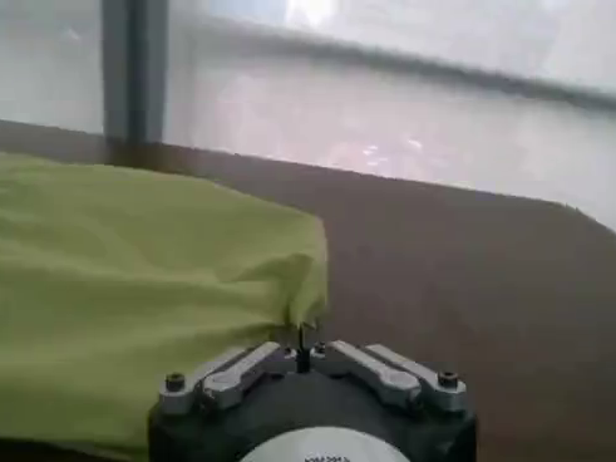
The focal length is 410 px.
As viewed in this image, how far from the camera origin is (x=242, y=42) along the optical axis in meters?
0.65

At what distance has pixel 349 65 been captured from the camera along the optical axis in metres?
0.68

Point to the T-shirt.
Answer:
[87, 303]

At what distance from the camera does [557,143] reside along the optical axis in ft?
2.50

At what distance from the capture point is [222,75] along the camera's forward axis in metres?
0.68

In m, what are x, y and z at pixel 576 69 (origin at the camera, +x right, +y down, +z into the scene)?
(0.436, -0.262, 0.697)

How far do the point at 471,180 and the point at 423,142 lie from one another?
12.2cm

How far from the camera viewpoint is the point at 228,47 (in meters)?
0.65

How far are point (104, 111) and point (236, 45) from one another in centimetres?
25.3

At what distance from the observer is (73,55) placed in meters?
0.63

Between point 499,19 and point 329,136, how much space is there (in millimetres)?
315

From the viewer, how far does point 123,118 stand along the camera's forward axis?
0.69 meters

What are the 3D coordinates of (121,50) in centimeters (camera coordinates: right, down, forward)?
(-30.0, -28.9, 63.6)

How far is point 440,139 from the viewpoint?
0.74 metres

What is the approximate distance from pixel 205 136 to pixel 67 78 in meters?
0.24
